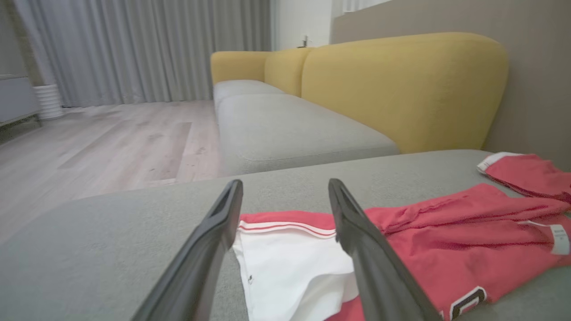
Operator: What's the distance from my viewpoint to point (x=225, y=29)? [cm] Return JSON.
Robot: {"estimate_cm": 310.0}
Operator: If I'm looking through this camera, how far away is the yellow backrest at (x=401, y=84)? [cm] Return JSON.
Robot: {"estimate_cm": 73.6}
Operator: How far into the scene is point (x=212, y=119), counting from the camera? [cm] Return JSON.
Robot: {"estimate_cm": 229.8}
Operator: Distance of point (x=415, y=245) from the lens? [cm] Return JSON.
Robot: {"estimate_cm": 22.6}
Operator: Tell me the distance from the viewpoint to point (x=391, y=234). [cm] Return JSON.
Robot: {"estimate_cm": 24.2}
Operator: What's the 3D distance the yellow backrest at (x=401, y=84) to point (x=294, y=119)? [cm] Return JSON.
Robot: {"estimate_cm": 39.2}
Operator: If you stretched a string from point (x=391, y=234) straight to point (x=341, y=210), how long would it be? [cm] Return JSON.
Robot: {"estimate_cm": 19.6}
